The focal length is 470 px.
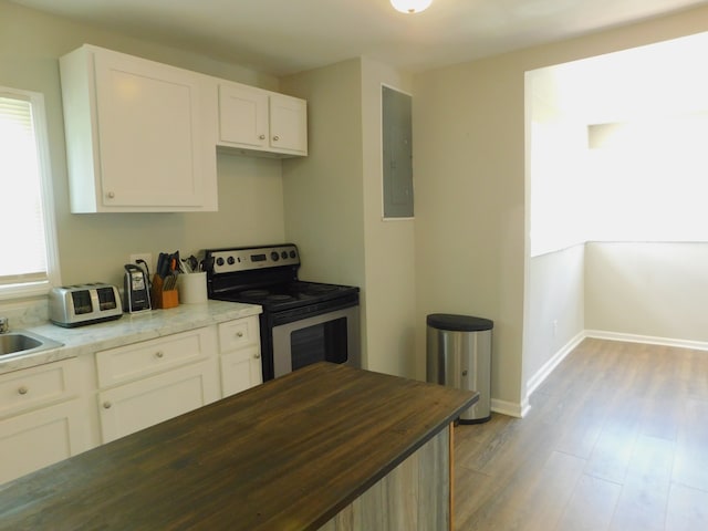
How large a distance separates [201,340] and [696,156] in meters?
4.87

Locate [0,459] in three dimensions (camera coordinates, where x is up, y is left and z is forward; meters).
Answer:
(-0.68, 1.24, 1.64)

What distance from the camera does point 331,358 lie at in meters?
2.94

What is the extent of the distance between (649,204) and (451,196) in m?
2.76

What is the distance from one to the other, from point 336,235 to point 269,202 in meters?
0.58

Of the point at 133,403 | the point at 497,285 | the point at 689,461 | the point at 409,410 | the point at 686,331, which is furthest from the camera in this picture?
the point at 686,331

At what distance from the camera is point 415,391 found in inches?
55.1

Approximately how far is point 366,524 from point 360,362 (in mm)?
2043

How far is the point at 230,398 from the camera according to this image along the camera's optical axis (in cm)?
135

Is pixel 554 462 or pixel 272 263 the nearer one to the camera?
pixel 554 462

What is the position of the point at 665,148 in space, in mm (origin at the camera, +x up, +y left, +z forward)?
(1172, -3128, 4680)

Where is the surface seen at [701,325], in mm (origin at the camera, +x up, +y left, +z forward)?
(-590, -3407, 4562)

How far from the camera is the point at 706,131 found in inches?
175

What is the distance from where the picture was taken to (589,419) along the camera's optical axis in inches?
123

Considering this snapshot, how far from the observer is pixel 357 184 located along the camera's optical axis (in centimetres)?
303

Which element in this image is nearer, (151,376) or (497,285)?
(151,376)

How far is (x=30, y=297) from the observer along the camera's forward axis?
7.29 ft

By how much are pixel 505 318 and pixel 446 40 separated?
6.00ft

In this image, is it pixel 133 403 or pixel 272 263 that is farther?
pixel 272 263

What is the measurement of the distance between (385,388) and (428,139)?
7.99 ft

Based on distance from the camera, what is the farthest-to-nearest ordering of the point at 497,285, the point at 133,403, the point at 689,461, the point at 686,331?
the point at 686,331 > the point at 497,285 > the point at 689,461 > the point at 133,403

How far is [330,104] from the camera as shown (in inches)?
122

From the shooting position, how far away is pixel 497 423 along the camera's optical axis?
10.2 feet
